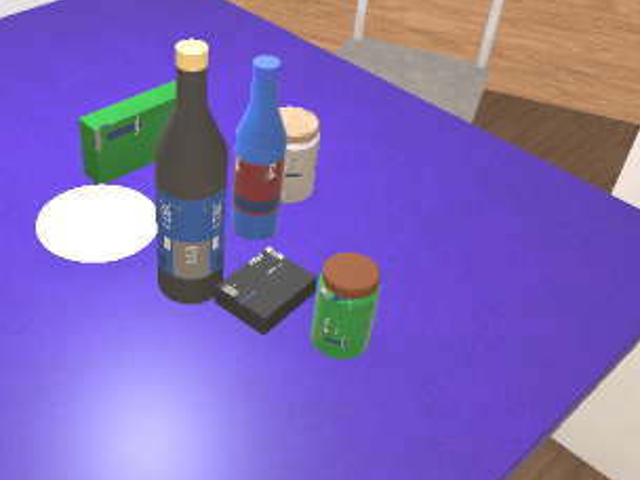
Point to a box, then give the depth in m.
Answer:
[125,133], 1.032 m

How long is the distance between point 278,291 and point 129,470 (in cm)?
26.2

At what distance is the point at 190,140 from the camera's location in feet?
2.54

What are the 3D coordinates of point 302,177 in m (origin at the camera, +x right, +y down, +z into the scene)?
(-0.024, -0.080, 1.035)

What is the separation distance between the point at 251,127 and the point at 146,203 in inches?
7.63

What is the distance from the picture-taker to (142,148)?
106.9 cm

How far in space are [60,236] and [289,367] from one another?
333 millimetres

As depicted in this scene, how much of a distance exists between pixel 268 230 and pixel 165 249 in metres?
0.17

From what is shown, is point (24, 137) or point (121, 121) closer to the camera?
point (121, 121)

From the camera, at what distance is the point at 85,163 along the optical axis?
1047 millimetres

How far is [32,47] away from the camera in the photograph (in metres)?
1.31

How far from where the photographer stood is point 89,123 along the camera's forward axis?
1.00m

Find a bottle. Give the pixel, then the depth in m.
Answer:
[260, 156], 0.918 m

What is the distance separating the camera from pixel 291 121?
1014 millimetres

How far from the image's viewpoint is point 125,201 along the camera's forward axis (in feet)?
3.32

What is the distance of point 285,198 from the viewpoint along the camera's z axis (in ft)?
3.45

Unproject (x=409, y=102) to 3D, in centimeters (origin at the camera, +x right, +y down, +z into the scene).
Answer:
(13.9, -21.9, 129.5)

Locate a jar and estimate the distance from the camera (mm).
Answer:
(346, 306), 808 mm

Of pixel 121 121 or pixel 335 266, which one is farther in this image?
pixel 121 121

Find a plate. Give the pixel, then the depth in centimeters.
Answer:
(97, 224), 98.4 centimeters
